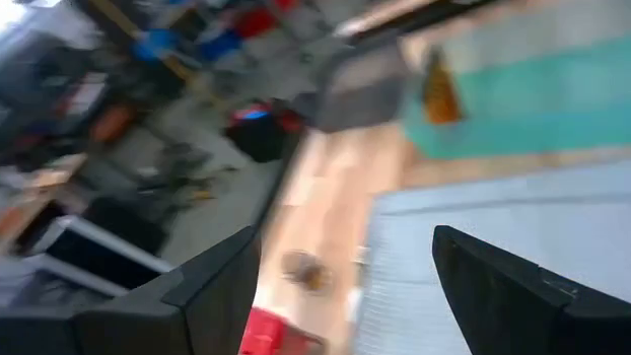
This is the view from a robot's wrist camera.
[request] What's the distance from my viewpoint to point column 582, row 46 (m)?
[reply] 0.4 metres
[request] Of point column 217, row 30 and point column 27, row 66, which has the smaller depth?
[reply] Point column 27, row 66
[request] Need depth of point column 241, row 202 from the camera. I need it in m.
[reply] 2.3 metres
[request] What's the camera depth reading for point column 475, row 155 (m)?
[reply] 0.4 metres
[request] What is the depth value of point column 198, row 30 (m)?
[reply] 3.6 metres
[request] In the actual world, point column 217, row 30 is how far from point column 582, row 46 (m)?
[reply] 3.5 metres
